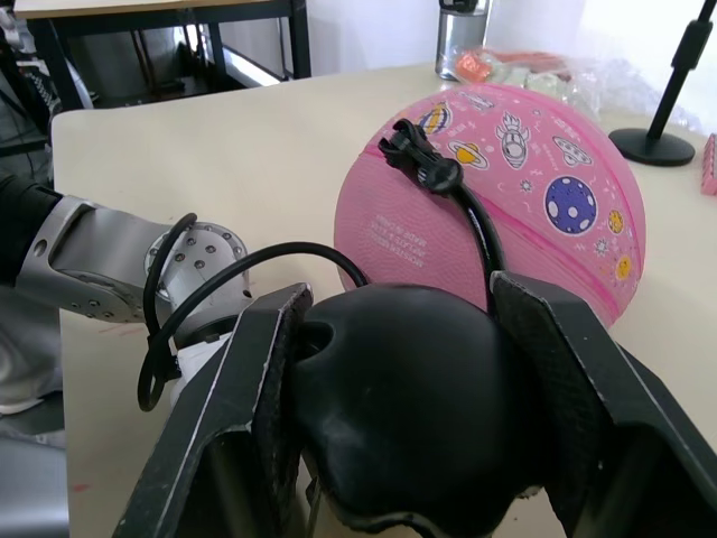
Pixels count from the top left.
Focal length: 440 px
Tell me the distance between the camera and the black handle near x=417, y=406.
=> 6.6 cm
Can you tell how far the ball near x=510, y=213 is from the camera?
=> 18.1 cm
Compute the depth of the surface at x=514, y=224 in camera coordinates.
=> 18.0 cm
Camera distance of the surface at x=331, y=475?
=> 6.3 cm
